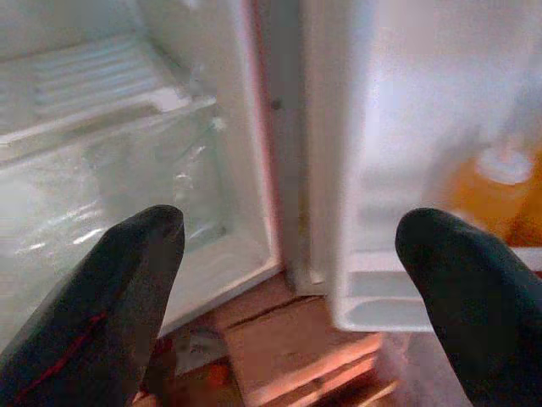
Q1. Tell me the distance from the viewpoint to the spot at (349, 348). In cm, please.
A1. 46.0 centimeters

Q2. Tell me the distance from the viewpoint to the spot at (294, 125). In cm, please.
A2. 29.9 centimeters

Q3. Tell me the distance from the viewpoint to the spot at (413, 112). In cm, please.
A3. 28.1 centimeters

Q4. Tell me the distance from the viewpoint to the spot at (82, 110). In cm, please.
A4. 33.5 centimeters

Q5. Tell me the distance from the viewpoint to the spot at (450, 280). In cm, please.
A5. 7.7 centimeters

